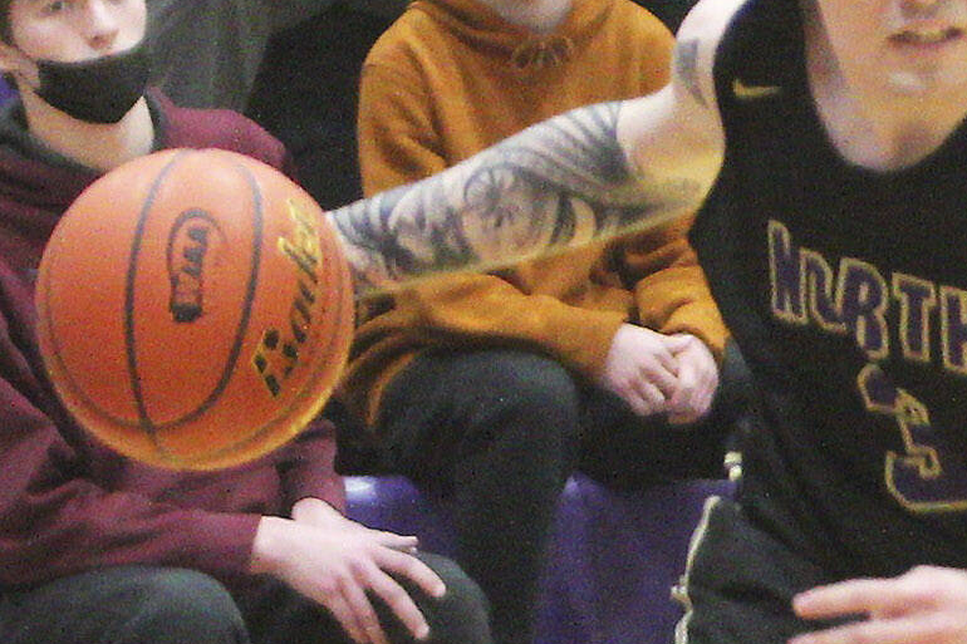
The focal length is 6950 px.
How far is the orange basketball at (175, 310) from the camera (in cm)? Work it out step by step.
Edges: (193, 149), (193, 470)
Real size ≈ 29.9 cm
Size in pixels = 470 - 149 = 321 px
Distance from the camera = focal length * real size / size in pixels = 6950 * 29.9 / 321 = 647.4 cm
